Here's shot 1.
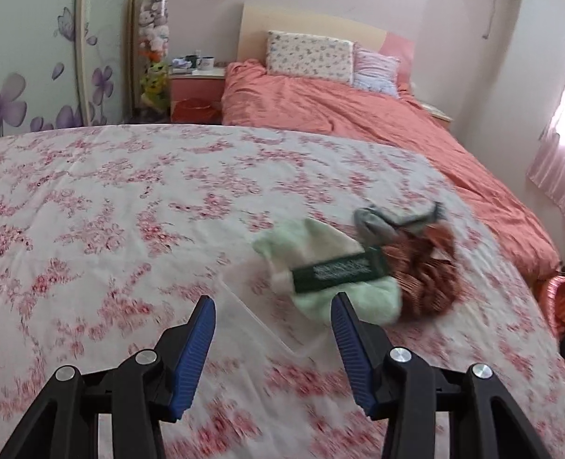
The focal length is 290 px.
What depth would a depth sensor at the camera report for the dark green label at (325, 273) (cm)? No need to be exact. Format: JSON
{"answer_cm": 18}

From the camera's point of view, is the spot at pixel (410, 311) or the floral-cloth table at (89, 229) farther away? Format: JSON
{"answer": "floral-cloth table at (89, 229)"}

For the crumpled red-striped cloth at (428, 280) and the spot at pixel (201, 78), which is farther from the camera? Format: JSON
{"answer": "spot at pixel (201, 78)"}

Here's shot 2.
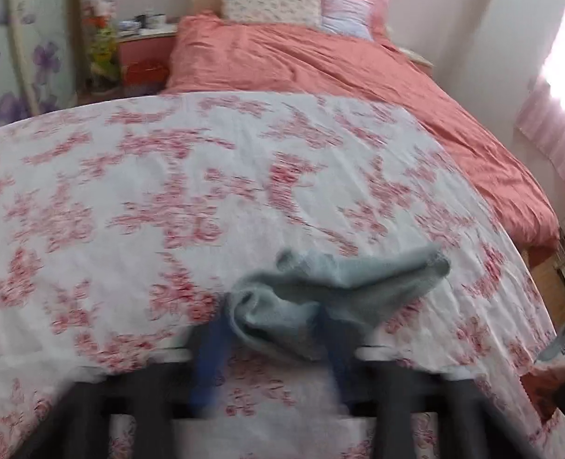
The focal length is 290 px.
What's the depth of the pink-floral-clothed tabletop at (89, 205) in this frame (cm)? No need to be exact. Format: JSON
{"answer_cm": 15}

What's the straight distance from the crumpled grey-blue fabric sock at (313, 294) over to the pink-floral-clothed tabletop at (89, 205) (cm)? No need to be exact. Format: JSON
{"answer_cm": 15}

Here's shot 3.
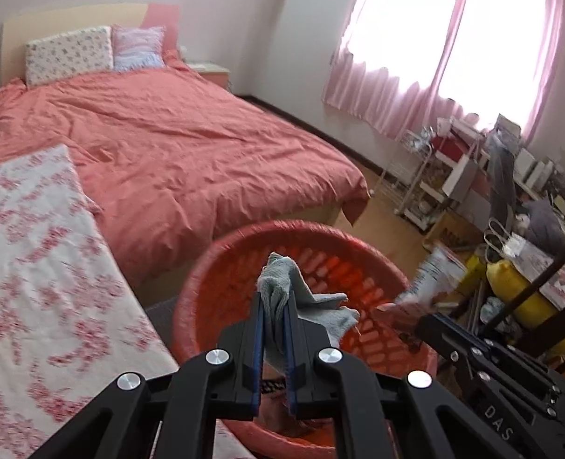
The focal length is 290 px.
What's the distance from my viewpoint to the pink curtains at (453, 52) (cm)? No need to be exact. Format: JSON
{"answer_cm": 154}

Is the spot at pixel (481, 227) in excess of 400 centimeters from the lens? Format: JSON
{"answer": false}

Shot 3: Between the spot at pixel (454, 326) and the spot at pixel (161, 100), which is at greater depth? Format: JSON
{"answer": "spot at pixel (161, 100)"}

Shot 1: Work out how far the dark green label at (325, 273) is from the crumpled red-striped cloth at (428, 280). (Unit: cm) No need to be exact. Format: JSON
{"answer_cm": 9}

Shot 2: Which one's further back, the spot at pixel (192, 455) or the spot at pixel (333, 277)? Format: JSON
{"answer": "spot at pixel (333, 277)"}

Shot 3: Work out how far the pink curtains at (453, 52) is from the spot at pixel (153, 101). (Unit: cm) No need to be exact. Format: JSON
{"answer_cm": 205}

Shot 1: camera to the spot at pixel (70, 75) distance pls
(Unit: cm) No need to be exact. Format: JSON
{"answer_cm": 106}

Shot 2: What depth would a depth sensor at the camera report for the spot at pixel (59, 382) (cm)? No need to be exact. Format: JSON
{"answer_cm": 9}

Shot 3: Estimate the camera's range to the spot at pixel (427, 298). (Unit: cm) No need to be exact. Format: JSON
{"answer_cm": 17}

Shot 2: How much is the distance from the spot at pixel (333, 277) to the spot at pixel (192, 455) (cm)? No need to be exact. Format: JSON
{"answer_cm": 10}

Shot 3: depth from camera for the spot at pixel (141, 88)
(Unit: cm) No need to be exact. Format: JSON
{"answer_cm": 138}

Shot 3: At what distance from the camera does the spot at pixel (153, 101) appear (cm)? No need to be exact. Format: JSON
{"answer_cm": 127}

